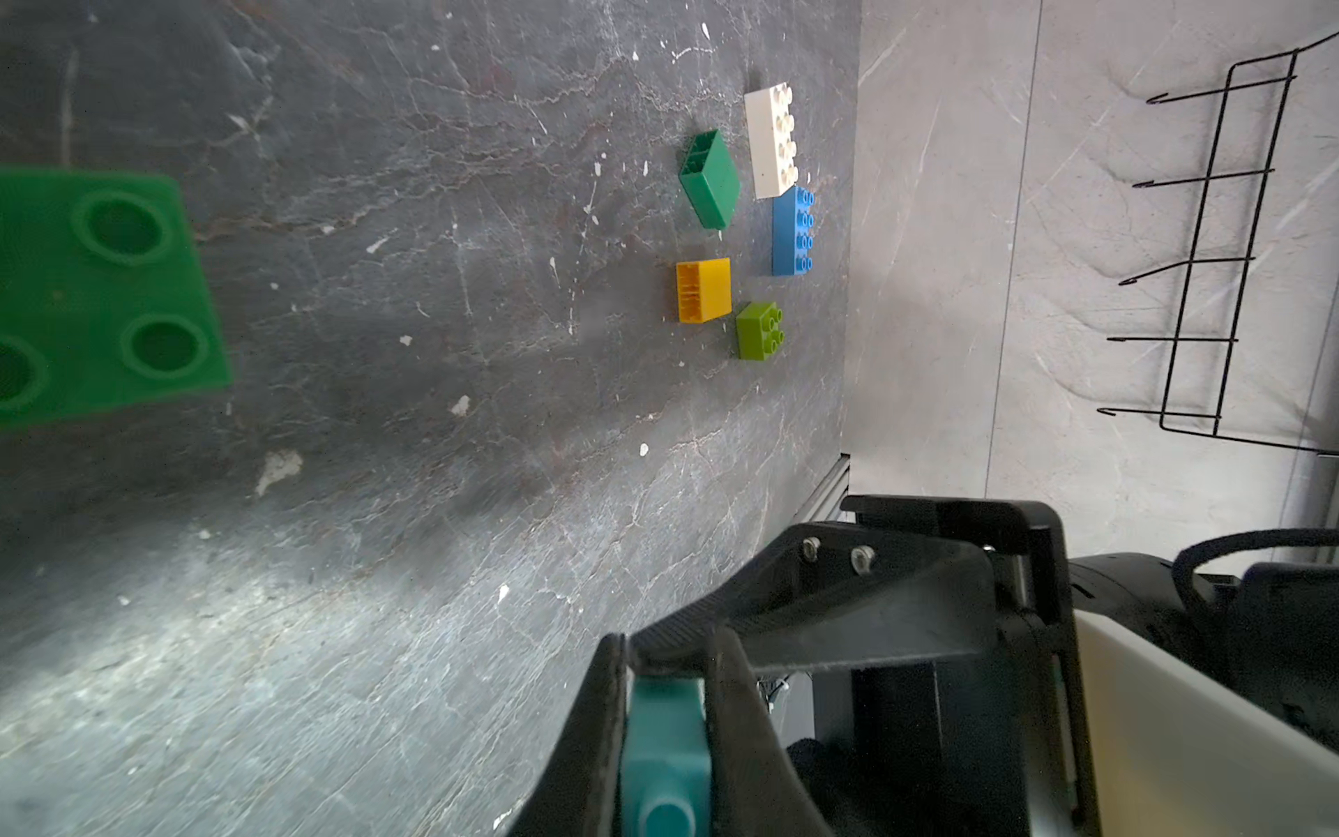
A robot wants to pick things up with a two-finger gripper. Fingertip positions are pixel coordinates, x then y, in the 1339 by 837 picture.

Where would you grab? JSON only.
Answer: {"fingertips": [[691, 245], [696, 333]]}

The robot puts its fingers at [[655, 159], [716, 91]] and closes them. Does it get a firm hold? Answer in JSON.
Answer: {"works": false, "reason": "slips"}

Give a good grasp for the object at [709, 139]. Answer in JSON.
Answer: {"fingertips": [[700, 245], [701, 114]]}

